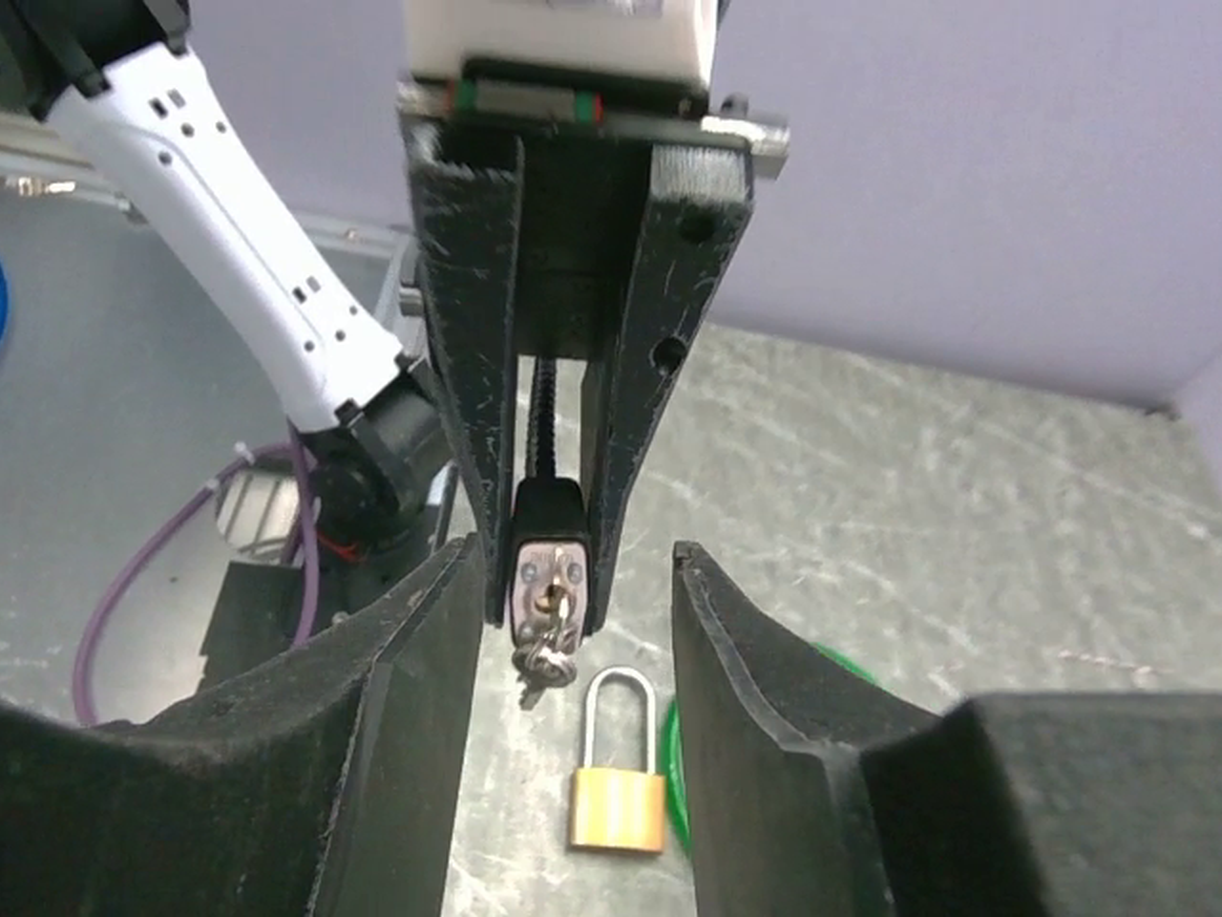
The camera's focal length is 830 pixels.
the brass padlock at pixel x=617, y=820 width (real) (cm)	4.8
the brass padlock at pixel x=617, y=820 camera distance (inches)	19.3
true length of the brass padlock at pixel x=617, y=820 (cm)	11.6
